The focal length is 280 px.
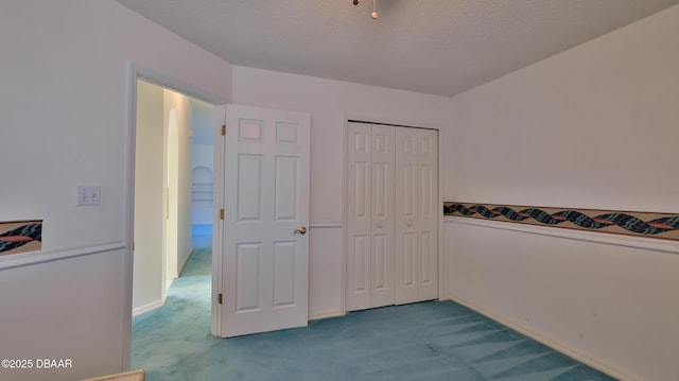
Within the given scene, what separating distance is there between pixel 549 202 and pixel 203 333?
3.20m

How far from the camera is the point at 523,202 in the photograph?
8.34ft

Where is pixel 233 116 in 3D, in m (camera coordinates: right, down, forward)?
(-0.93, -0.66, 2.43)

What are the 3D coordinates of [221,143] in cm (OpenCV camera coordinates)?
(-104, -41, 243)

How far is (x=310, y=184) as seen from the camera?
8.98 ft

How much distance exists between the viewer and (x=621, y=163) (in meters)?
1.92

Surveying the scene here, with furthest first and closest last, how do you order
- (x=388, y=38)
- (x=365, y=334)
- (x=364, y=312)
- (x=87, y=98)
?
1. (x=364, y=312)
2. (x=365, y=334)
3. (x=388, y=38)
4. (x=87, y=98)

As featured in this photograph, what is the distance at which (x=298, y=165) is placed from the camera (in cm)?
262

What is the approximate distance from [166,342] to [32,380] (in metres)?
0.98

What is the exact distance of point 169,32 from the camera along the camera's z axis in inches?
78.0

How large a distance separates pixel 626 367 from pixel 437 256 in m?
1.68

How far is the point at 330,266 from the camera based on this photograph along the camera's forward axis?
9.22ft

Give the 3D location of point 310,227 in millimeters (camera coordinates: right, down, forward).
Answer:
(-290, 370, 2738)

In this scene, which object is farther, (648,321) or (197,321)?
(197,321)

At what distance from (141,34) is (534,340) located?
12.5 ft

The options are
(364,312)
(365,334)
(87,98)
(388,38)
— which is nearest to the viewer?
(87,98)

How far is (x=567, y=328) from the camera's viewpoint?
2188mm

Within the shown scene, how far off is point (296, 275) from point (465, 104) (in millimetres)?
2663

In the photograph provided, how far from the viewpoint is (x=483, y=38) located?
80.4 inches

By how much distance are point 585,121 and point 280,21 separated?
2.38 metres

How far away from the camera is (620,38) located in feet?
6.29

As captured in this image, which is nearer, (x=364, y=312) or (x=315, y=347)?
(x=315, y=347)

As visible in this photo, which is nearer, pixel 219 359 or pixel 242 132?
pixel 219 359
